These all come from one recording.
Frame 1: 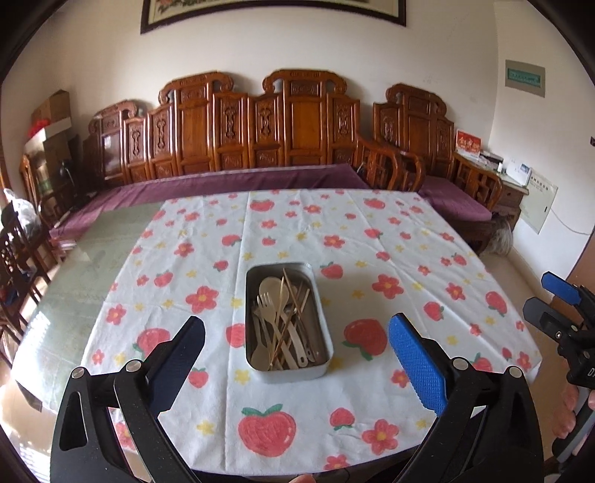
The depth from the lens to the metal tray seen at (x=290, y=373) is 28 cm.
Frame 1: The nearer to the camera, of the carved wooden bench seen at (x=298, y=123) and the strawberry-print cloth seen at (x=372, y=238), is the strawberry-print cloth.
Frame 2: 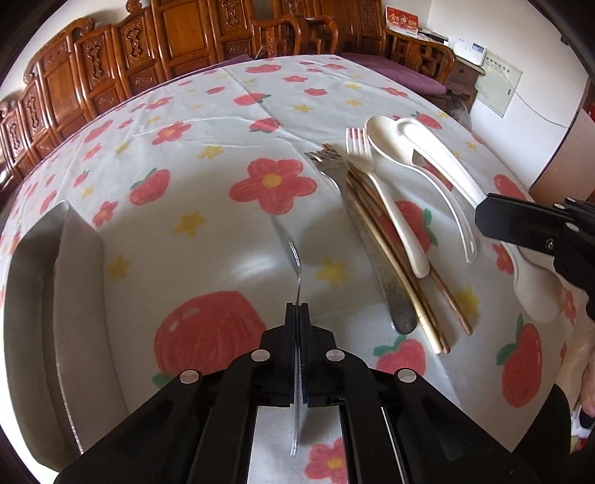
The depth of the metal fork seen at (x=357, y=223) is 16 cm.
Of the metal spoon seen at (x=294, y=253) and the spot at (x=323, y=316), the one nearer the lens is the spot at (x=323, y=316).
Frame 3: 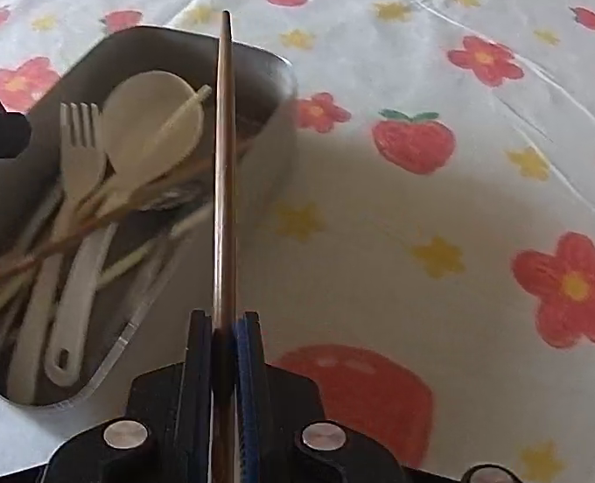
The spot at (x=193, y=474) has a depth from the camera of 8 cm.
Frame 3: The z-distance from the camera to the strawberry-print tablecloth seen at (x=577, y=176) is 29 cm.
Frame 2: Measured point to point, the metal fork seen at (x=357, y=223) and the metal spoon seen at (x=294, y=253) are 5 cm apart.
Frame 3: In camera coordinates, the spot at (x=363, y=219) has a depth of 28 cm.
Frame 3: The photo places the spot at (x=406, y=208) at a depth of 28 cm.
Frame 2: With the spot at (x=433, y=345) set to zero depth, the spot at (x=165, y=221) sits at 5 cm.
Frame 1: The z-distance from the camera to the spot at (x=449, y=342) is 34 cm.
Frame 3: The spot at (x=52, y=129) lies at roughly 27 cm from the camera.
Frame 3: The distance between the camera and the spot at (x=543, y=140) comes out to 31 cm.
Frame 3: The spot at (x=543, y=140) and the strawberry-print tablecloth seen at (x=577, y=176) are 3 cm apart.
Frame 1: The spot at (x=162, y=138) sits 118 cm from the camera.
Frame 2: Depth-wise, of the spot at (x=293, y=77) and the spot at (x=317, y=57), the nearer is the spot at (x=293, y=77).
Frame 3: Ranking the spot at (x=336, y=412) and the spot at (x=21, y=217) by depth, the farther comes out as the spot at (x=21, y=217).
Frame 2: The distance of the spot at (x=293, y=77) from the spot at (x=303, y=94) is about 10 cm.
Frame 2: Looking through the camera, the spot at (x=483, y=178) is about 21 cm away.
